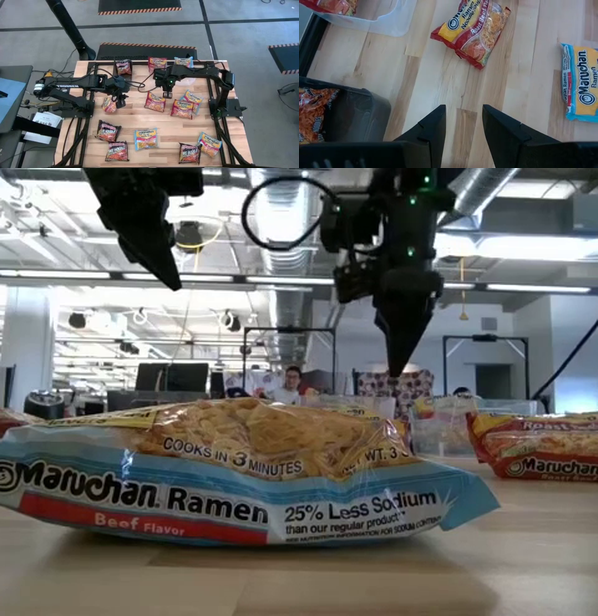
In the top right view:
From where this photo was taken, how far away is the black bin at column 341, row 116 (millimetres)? Maybe 290 millimetres.
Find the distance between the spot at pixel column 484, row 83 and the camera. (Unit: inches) The depth is 11.6 inches.
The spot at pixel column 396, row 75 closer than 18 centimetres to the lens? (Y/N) N
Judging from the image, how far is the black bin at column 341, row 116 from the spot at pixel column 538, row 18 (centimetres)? My estimate is 44.9 centimetres.
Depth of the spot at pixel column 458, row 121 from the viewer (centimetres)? Approximately 28.3 centimetres.
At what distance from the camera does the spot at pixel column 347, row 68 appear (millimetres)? 312 millimetres.
